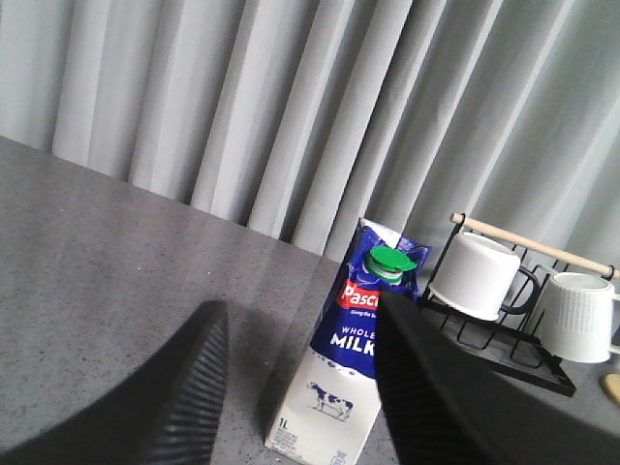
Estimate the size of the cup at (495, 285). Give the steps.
Physical span ≈ 12.8 cm
Edges: (443, 259), (533, 304)
Span in pixels = √((533 - 443)² + (304 - 259)²) = 101 px
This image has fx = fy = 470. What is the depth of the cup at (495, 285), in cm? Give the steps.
Depth = focal length × physical span / span in pixels = 470 × 12.8 / 101 = 59.6 cm
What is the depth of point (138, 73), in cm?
80.1
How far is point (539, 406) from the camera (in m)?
0.072
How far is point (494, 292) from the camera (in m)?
0.604
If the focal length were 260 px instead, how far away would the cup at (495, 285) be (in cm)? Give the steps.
Depth = focal length × physical span / span in pixels = 260 × 12.8 / 101 = 33.0 cm
